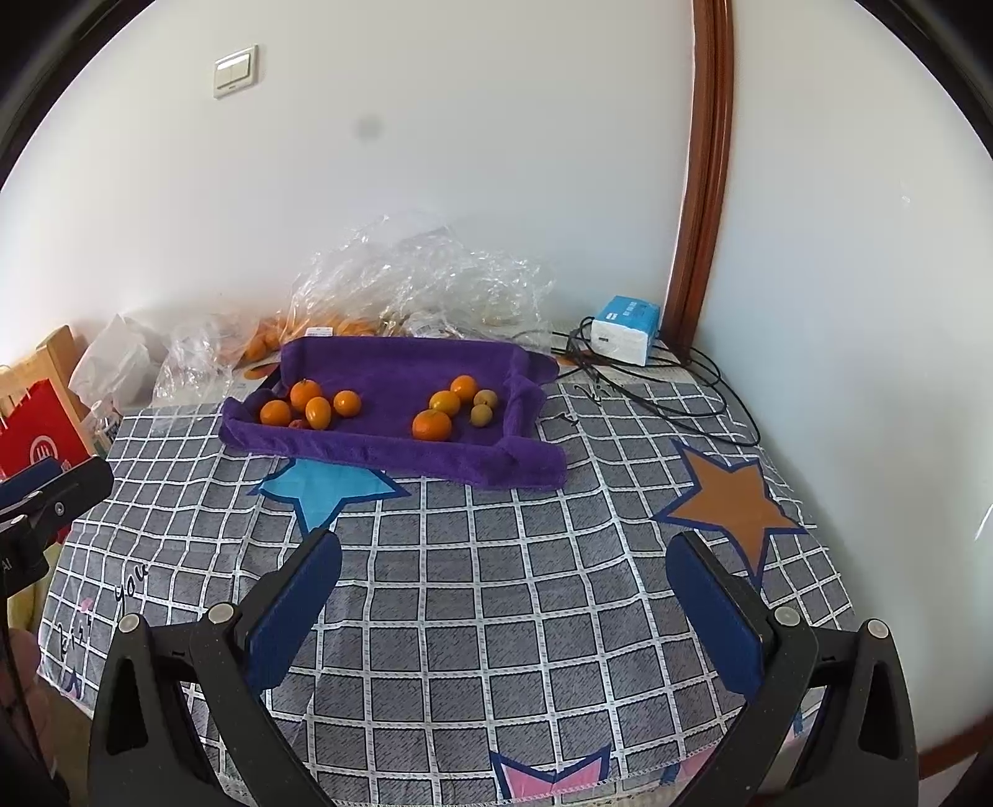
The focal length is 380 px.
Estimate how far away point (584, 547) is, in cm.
31.2
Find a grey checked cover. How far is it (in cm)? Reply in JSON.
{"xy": [519, 626], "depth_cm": 25.6}
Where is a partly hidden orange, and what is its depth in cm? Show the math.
Position in the image: (432, 424)
Edges: (412, 424), (451, 424)
Size in pixels = 451 - 412 = 39 px
Actual size ≈ 4.1 cm
Distance = focal length · actual size / size in pixels = 380 · 4.1 / 39 = 39.9 cm
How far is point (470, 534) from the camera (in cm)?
32.2
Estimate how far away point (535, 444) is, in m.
0.356
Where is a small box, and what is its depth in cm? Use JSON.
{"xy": [625, 329], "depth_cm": 52.8}
